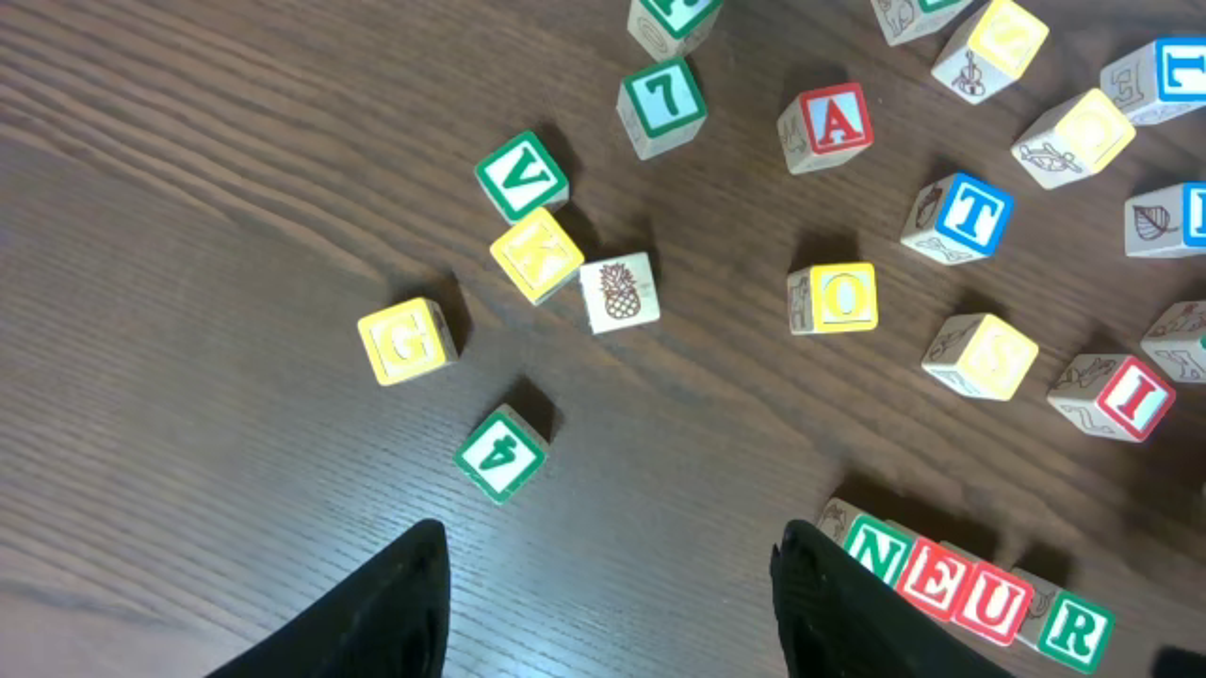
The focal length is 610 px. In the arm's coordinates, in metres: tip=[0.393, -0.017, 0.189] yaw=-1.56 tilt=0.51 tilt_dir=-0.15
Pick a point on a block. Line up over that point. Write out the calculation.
Block: at (404, 330)
Where the gripper would land: (568, 429)
Offset right in the image ≈ -0.071 m
Offset up in the image ≈ 0.045 m
Image right, in the arm's axes = (cos(yaw), sin(yaw)) = (cos(-1.56), sin(-1.56)) = (0.011, -1.000)
Image up, in the arm's axes = (-sin(yaw), cos(yaw)) = (1.000, 0.011)
Move = offset right × image right + offset up × image up = -0.071 × (0.011, -1.000) + 0.045 × (1.000, 0.011) = (0.044, 0.071) m
Target = tip + move = (0.393, -0.017) + (0.044, 0.071) = (0.437, 0.054) m
Distance to move = √(0.044² + 0.071²) = 0.084 m
Lined up already (within 0.02 m)? 0.084 ≥ 0.02, so no
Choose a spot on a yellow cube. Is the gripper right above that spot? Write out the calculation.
Yellow cube: at (537, 255)
Where the gripper would land: (568, 429)
Offset right in the image ≈ -0.015 m
Offset up in the image ≈ 0.077 m
Image right, in the arm's axes = (cos(yaw), sin(yaw)) = (cos(-1.56), sin(-1.56)) = (0.011, -1.000)
Image up, in the arm's axes = (-sin(yaw), cos(yaw)) = (1.000, 0.011)
Move = offset right × image right + offset up × image up = -0.015 × (0.011, -1.000) + 0.077 × (1.000, 0.011) = (0.077, 0.016) m
Target = tip + move = (0.393, -0.017) + (0.077, 0.016) = (0.470, -0.001) m
Distance to move = √(0.077² + 0.016²) = 0.079 m
Lined up (within 0.02 m)? 0.079 ≥ 0.02, so no
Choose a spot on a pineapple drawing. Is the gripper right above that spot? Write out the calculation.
Pineapple drawing: at (617, 281)
Where the gripper would land: (568, 429)
Offset right in the image ≈ 0.019 m
Offset up in the image ≈ 0.067 m
Image right, in the arm's axes = (cos(yaw), sin(yaw)) = (cos(-1.56), sin(-1.56)) = (0.011, -1.000)
Image up, in the arm's axes = (-sin(yaw), cos(yaw)) = (1.000, 0.011)
Move = offset right × image right + offset up × image up = 0.019 × (0.011, -1.000) + 0.067 × (1.000, 0.011) = (0.067, -0.018) m
Target = tip + move = (0.393, -0.017) + (0.067, -0.018) = (0.460, -0.035) m
Distance to move = √(0.067² + (-0.018)²) = 0.069 m
Lined up (within 0.02 m)? 0.069 ≥ 0.02, so no
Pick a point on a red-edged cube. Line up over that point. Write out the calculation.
Red-edged cube: at (826, 132)
Where the gripper would land: (568, 429)
Offset right in the image ≈ 0.111 m
Offset up in the image ≈ 0.135 m
Image right, in the arm's axes = (cos(yaw), sin(yaw)) = (cos(-1.56), sin(-1.56)) = (0.011, -1.000)
Image up, in the arm's axes = (-sin(yaw), cos(yaw)) = (1.000, 0.011)
Move = offset right × image right + offset up × image up = 0.111 × (0.011, -1.000) + 0.135 × (1.000, 0.011) = (0.136, -0.110) m
Target = tip + move = (0.393, -0.017) + (0.136, -0.110) = (0.529, -0.127) m
Distance to move = √(0.136² + (-0.110)²) = 0.175 m
Lined up already (within 0.02 m)? 0.175 ≥ 0.02, so no
